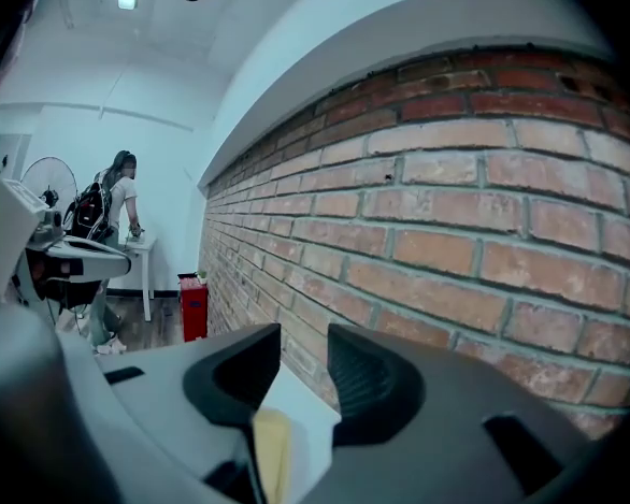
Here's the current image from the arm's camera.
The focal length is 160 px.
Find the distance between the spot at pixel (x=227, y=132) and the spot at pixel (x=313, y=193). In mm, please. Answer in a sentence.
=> Going straight from the spot at pixel (x=227, y=132) to the spot at pixel (x=313, y=193) covers 566 mm.
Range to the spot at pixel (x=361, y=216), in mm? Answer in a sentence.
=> The estimated depth of the spot at pixel (x=361, y=216) from the camera is 266 mm.
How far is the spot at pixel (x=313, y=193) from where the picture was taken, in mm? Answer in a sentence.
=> From where the picture was taken, the spot at pixel (x=313, y=193) is about 353 mm away.
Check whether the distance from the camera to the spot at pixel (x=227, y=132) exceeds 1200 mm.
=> No
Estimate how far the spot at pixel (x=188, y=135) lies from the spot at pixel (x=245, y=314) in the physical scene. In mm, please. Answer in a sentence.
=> The direct distance between the spot at pixel (x=245, y=314) and the spot at pixel (x=188, y=135) works out to 2131 mm.
